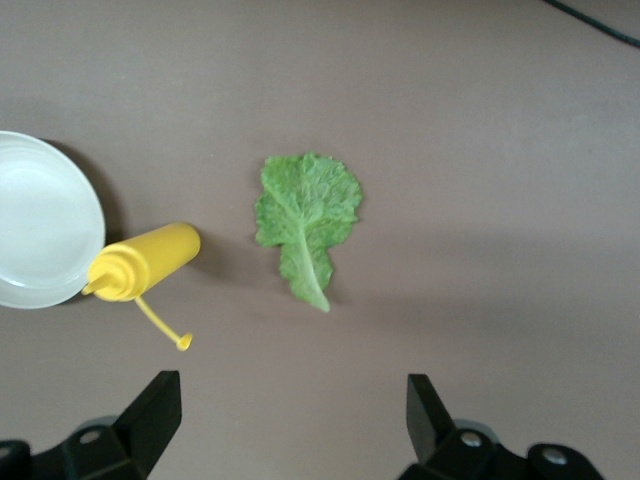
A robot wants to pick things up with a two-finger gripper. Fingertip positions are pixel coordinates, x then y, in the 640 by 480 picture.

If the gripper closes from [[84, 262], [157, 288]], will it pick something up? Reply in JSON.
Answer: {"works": true}

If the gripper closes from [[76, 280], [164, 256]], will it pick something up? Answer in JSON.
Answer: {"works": true}

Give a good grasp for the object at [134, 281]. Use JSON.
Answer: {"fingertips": [[105, 232], [146, 323]]}

